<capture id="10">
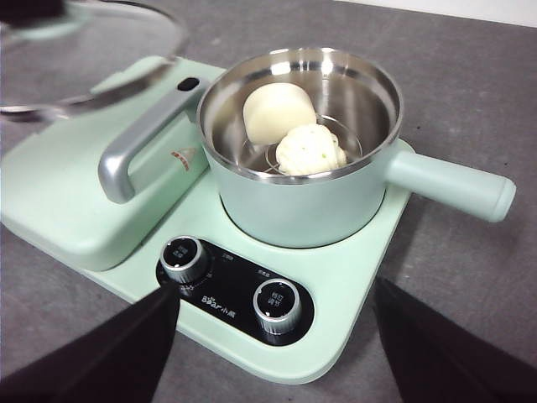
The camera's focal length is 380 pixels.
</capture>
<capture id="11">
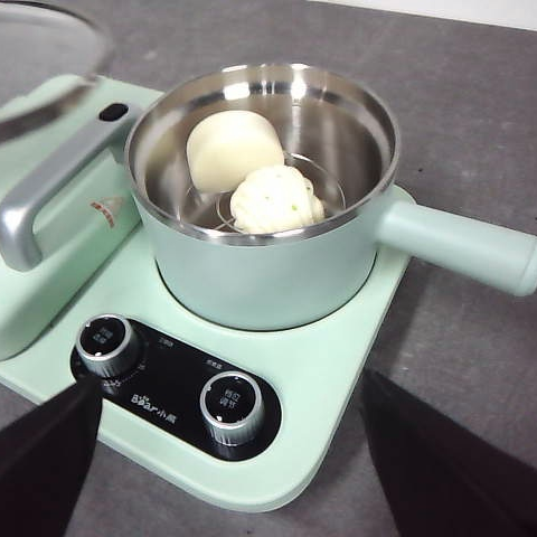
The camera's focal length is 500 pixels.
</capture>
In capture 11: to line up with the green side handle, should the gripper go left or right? right
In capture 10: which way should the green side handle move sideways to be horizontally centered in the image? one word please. left
